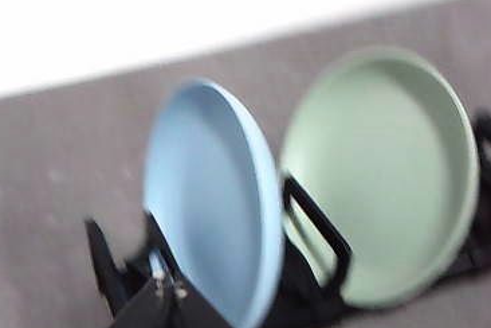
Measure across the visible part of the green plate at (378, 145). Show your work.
Actual size ≈ 19.9 cm
Edge pixels: (336, 63), (438, 275)
Size in pixels = √((438 - 336)² + (275 - 63)²) = 235 px
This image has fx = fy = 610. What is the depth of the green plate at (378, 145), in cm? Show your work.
Distance from the camera = focal length · actual size / size in pixels = 610 · 19.9 / 235 = 51.7 cm
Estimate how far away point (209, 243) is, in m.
0.485
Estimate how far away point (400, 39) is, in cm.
83.4
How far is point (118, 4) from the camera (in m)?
0.787
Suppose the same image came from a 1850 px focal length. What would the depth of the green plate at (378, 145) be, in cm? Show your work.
Distance from the camera = focal length · actual size / size in pixels = 1850 · 19.9 / 235 = 156.7 cm
